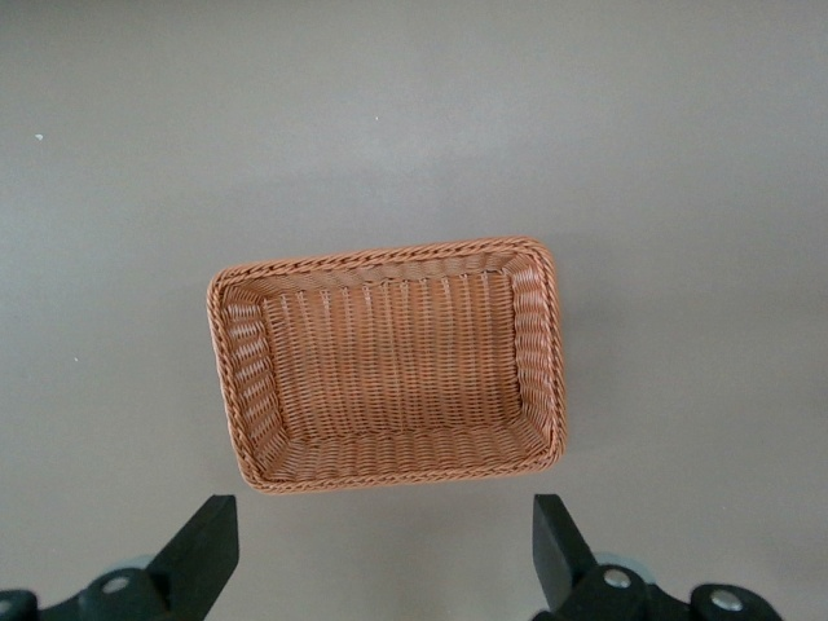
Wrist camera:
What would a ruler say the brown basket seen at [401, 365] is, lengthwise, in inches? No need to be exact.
13 inches
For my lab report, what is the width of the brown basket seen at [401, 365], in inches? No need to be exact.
10 inches
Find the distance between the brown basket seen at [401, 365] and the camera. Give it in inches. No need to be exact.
22 inches
